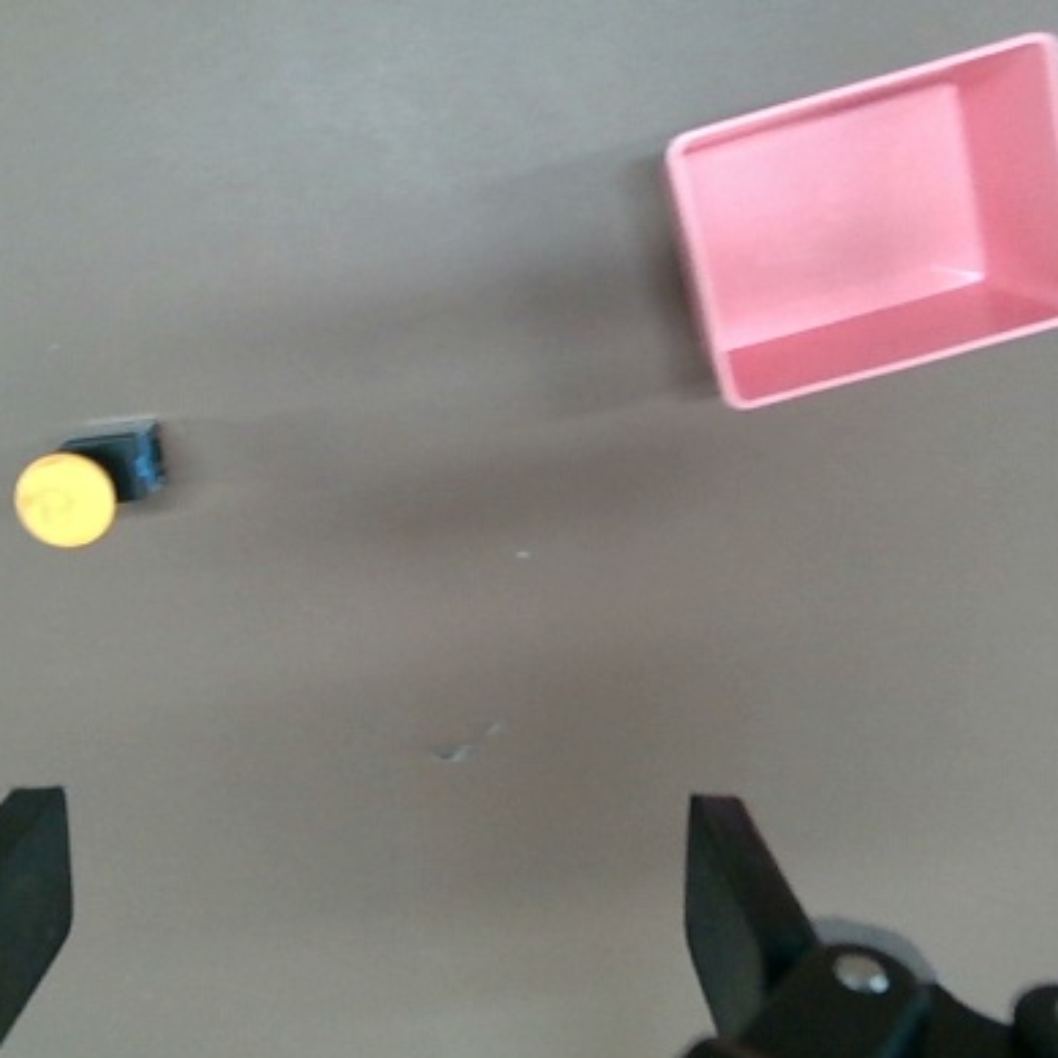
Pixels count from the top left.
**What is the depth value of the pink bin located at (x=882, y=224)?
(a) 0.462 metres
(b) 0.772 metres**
(a)

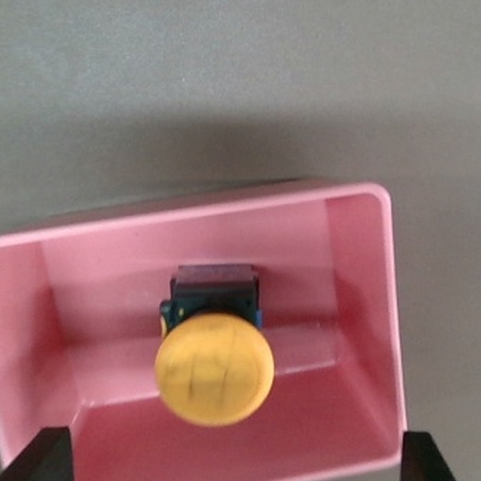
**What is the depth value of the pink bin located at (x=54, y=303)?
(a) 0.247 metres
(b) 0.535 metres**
(a)

